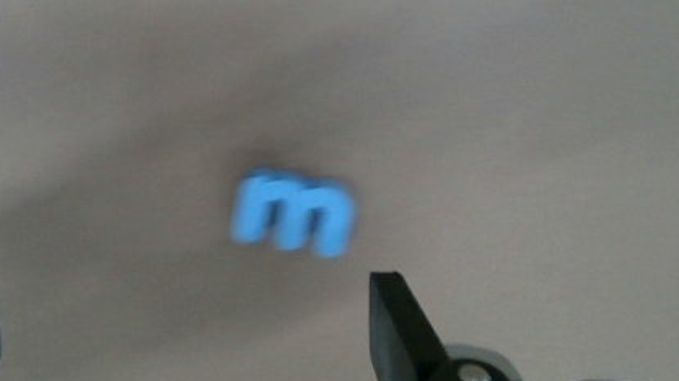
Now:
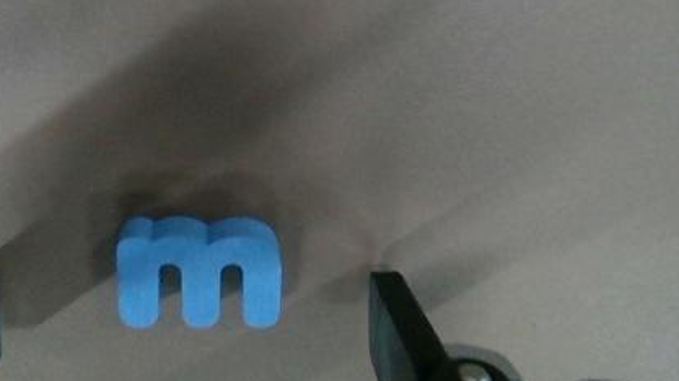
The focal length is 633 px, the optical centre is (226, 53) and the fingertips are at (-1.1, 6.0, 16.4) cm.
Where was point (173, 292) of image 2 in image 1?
[271, 223]
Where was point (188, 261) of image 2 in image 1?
[289, 200]
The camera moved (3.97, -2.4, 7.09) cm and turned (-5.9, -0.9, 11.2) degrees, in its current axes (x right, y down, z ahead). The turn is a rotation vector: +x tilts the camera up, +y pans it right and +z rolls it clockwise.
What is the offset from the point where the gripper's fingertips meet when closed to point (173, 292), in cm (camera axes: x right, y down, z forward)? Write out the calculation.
In image 1: (271, 223)
Lens distortion: small
With the camera's turn undone = (271, 223) rotated by (5.9, 0.9, -11.2) degrees = (305, 143)
Parallax in y = 143 − 292 = -149 px
Pixels from centre = 143 − 53 = 90 px
Depth = (focal length × move down − pixels from centre × move ahead) ÷ parallax = (633 × (-2.4) − 90 × 7.09) ÷ (-149) = (-1519.2 − 638.1) ÷ (-149) = -2157.3 ÷ (-149) = 14.5 cm
Right of the camera = (x − centre x) × depth ÷ focal length = (173 − 226) × 14.5 ÷ 633 = -1.2 cm
Down from the camera = (y − centre y) × depth ÷ focal length = (292 − 53) × 14.5 ÷ 633 = 5.5 cm
Offset = (right, down, depth) − fingertips = (-1.2, 5.5, 14.5) − (-1.1, 6.0, 16.4) = (-0.1, -0.5, -1.9) cm
Would the fingertips close on that exact spot? yes
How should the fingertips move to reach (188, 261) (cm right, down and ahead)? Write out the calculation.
In image 1: (289, 200)
Lens distortion: small
With the camera's turn undone = (289, 200) rotated by (5.9, 0.9, -11.2) degrees = (319, 118)
Parallax in y = 118 − 261 = -143 px
Pixels from centre = 118 − 53 = 65 px
Depth = (focal length × move down − pixels from centre × move ahead) ÷ parallax = (633 × (-2.4) − 65 × 7.09) ÷ (-143) = (-1519.2 − 460.85) ÷ (-143) = -1980.05 ÷ (-143) = 13.8 cm
Right of the camera = (x − centre x) × depth ÷ focal length = (188 − 226) × 13.8 ÷ 633 = -0.8 cm
Down from the camera = (y − centre y) × depth ÷ focal length = (261 − 53) × 13.8 ÷ 633 = 4.5 cm
Offset = (right, down, depth) − fingertips = (-0.8, 4.5, 13.8) − (-1.1, 6.0, 16.4) = (0.3, -1.5, -2.6) cm
Would the fingertips close on that exact spot? maybe
